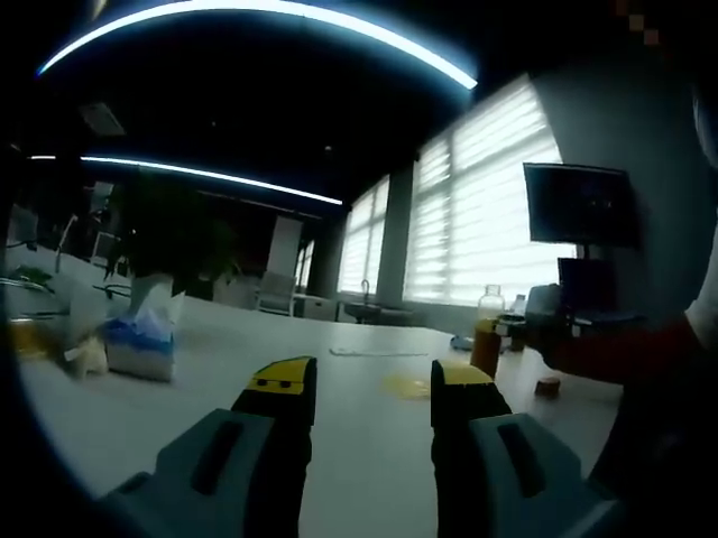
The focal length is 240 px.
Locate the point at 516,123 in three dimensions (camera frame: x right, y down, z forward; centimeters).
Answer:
(121.8, -109.5, 141.7)

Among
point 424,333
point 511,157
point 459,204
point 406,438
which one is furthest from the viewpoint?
point 459,204

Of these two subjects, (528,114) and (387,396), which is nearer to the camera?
(387,396)

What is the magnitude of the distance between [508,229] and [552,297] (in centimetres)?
138.1

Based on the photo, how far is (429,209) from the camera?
241.9 cm

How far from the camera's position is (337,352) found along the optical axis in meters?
0.606

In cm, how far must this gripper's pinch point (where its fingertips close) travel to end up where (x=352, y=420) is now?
22.1

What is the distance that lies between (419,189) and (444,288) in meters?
1.268

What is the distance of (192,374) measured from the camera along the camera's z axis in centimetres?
27.5

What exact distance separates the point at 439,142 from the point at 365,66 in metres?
1.206

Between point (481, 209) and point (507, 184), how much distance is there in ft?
1.018

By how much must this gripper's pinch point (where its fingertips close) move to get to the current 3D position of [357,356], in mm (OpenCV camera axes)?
(-23, 213, 470)

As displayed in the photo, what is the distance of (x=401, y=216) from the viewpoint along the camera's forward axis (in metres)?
2.917

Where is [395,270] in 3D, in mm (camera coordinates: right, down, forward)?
(337, 146, 2789)

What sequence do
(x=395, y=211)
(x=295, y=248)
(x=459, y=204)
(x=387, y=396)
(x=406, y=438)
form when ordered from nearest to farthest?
(x=406, y=438), (x=387, y=396), (x=459, y=204), (x=395, y=211), (x=295, y=248)

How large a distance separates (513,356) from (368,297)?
2.719 meters

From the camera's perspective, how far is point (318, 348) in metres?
0.638

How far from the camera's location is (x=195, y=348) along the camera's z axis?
0.396 meters

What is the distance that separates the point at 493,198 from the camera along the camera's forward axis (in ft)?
5.368

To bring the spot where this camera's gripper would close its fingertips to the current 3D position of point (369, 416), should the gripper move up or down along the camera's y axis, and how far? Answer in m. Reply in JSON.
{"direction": "down", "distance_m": 0.175}

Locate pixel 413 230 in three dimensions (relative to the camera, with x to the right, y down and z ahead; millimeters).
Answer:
(521, -314, 2619)

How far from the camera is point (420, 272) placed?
2.351m

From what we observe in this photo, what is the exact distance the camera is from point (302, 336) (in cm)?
75.0

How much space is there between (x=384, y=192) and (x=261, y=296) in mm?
2336

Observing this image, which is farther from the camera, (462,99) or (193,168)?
(193,168)

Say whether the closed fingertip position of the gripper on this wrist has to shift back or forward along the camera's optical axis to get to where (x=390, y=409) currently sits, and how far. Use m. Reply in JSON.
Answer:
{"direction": "forward", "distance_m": 0.184}

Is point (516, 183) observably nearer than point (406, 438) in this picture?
No
